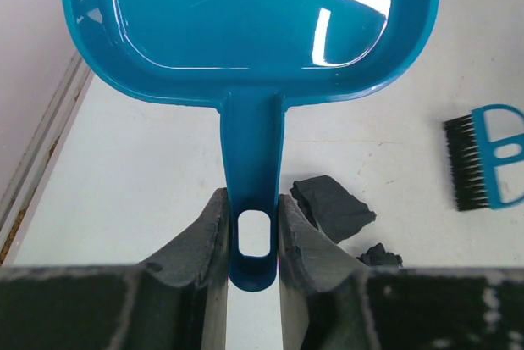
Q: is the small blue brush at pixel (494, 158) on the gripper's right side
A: Yes
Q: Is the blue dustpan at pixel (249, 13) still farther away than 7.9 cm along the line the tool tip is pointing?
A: No
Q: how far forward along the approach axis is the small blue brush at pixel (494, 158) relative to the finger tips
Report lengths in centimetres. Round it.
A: 14 cm
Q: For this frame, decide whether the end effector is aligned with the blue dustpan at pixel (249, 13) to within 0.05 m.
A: No
